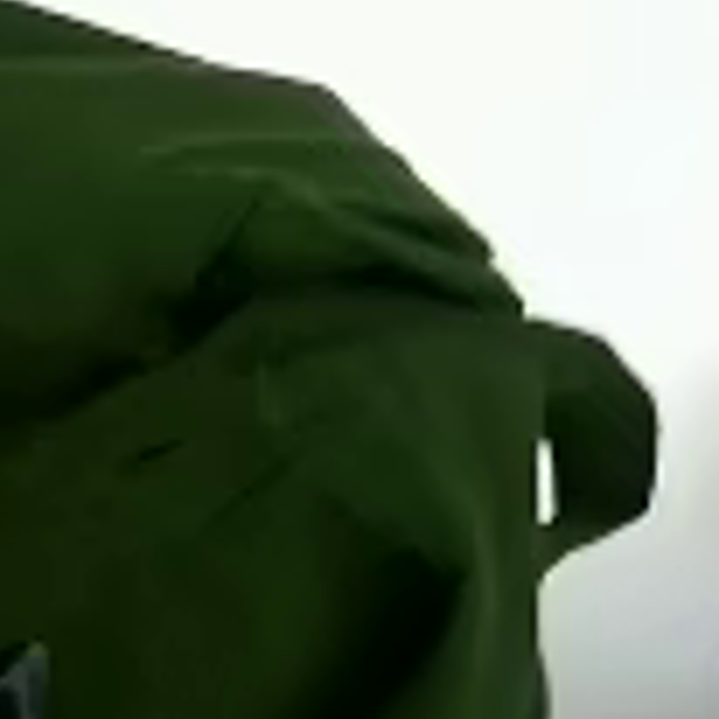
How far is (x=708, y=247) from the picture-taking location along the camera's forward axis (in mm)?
306

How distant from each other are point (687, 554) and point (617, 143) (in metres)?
0.084

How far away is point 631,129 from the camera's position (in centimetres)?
30.0

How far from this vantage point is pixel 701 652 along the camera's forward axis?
0.326m

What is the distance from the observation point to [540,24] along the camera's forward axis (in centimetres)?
29.5

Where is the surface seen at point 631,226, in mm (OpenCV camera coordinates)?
(51, -25, 305)

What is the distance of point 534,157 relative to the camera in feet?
0.988

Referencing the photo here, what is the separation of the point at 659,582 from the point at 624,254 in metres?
0.068

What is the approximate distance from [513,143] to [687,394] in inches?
2.37

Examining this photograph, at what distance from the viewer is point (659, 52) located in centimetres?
29.7

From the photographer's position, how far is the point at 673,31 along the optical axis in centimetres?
29.6

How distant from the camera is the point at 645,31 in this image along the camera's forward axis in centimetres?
29.6

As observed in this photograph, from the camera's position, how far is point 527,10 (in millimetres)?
295

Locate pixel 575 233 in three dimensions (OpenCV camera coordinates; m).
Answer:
(0.041, -0.024, 0.305)

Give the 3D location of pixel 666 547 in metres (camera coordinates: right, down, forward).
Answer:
(0.062, 0.038, 0.321)
